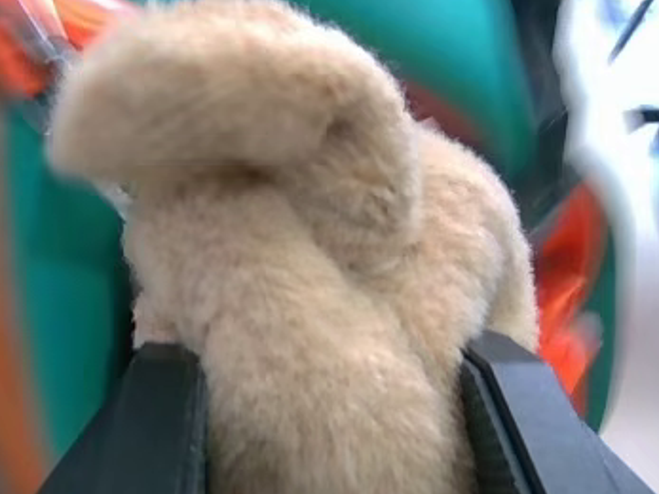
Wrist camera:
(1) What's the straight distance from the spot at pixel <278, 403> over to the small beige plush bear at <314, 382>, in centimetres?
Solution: Somewhere around 0.4cm.
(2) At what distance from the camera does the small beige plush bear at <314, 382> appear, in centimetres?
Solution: 7.4cm or so.
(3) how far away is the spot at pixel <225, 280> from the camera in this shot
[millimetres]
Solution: Close to 78mm.
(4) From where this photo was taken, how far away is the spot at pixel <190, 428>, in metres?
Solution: Roughly 0.069m.
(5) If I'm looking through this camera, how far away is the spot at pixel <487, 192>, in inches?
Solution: About 3.8in from the camera.
